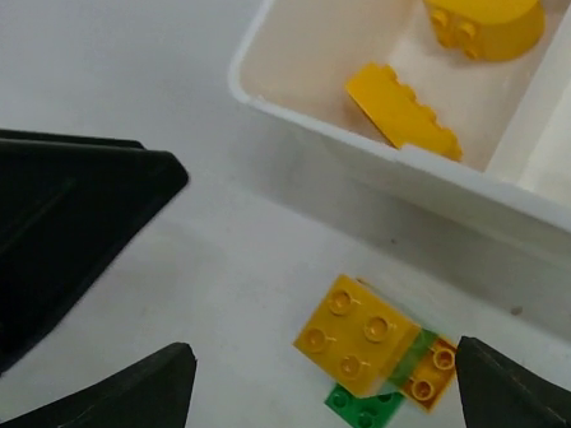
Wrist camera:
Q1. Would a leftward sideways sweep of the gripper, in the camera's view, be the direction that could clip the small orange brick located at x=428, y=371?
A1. no

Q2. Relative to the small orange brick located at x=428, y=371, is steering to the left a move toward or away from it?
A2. away from

